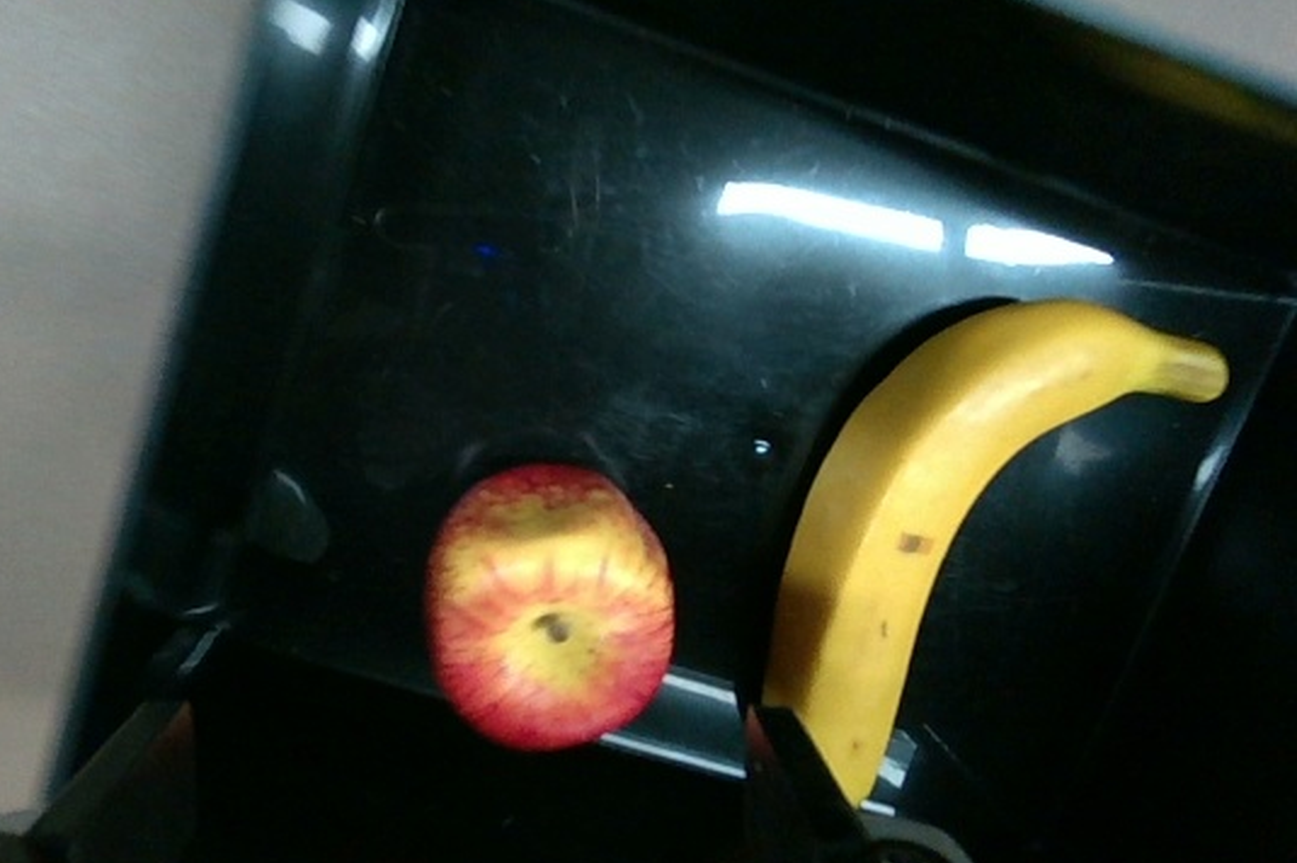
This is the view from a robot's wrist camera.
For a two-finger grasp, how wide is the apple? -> 65 millimetres
